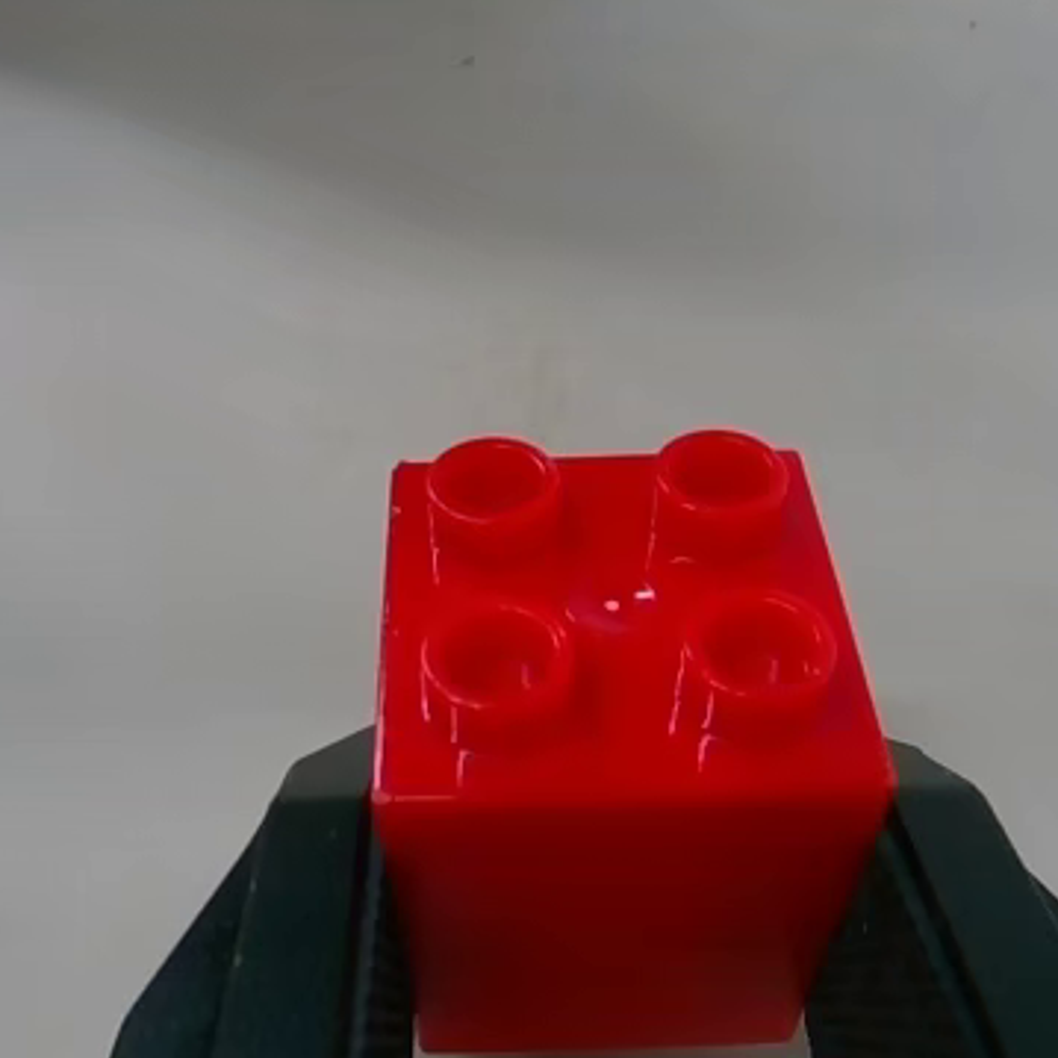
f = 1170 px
At what distance from the camera does the red cube appear in centimeters? Roughly is fine. Return JSON.

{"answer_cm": 7}

need width of the red cube
(Unit: centimeters) Roughly is fine. Return JSON.

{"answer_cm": 3}

Give me the longest visible dimension of the red cube. (Unit: centimeters) Roughly is fine. Return JSON.

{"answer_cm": 4}

